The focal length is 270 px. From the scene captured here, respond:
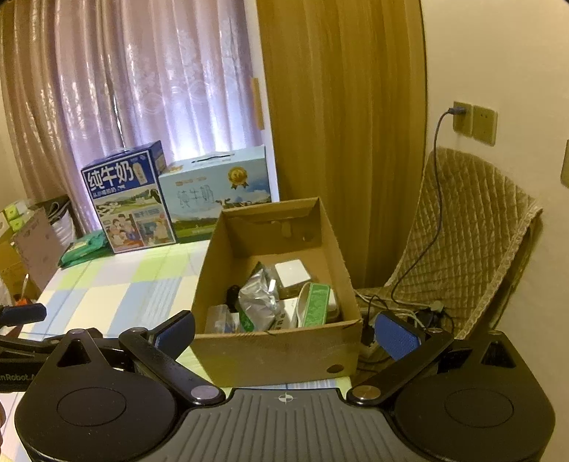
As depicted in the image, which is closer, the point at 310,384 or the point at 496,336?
the point at 496,336

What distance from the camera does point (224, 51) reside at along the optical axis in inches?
47.84

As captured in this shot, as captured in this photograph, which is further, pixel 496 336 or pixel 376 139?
pixel 376 139

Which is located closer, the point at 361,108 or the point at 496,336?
the point at 496,336

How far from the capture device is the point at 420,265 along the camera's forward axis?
0.787 metres

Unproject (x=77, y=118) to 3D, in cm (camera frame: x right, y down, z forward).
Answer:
(-125.7, -70.8, 123.1)

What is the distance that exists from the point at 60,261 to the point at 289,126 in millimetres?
809

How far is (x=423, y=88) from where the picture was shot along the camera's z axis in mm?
697

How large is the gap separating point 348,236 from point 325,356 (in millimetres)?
658

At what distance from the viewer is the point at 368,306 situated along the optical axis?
0.838 m

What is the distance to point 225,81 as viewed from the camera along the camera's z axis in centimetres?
130.1

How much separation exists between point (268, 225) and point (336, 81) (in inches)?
17.58

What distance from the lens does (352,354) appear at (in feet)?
1.040

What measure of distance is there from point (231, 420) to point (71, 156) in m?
1.909

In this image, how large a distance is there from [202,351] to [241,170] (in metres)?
0.435

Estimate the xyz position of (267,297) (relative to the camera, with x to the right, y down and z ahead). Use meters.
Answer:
(-0.026, 0.104, 0.425)

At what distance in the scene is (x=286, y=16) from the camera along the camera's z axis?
562 millimetres

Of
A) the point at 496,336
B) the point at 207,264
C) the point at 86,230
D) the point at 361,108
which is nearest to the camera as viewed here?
the point at 496,336

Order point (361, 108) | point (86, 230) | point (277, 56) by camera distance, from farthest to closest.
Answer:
1. point (86, 230)
2. point (361, 108)
3. point (277, 56)

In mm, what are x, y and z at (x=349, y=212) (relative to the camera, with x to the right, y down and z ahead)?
(213, -61, 888)

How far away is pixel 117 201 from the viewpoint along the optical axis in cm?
63.1

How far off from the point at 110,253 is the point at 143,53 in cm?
119.2

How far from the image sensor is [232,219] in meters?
0.574
